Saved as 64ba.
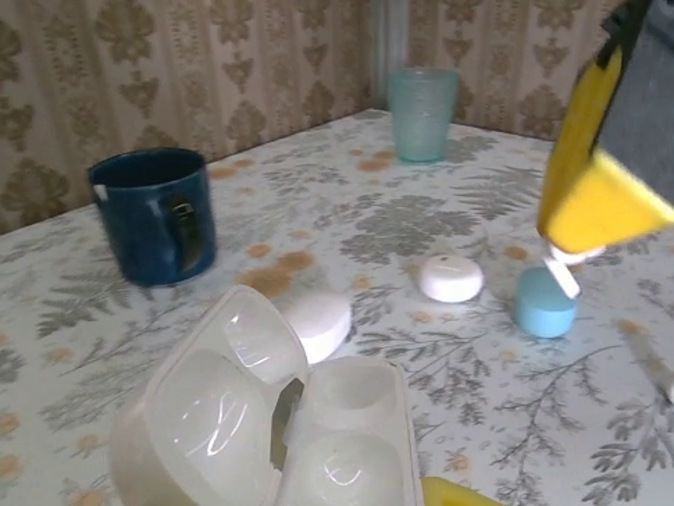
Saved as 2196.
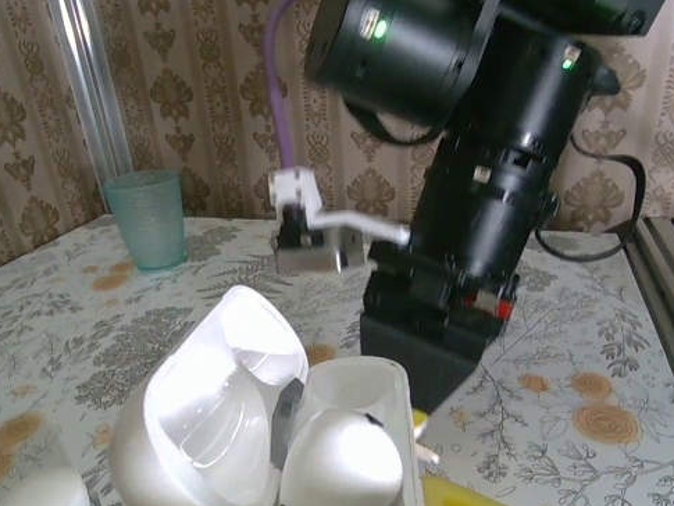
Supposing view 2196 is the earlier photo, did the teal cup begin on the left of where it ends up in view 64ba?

yes

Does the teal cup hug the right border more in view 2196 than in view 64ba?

no

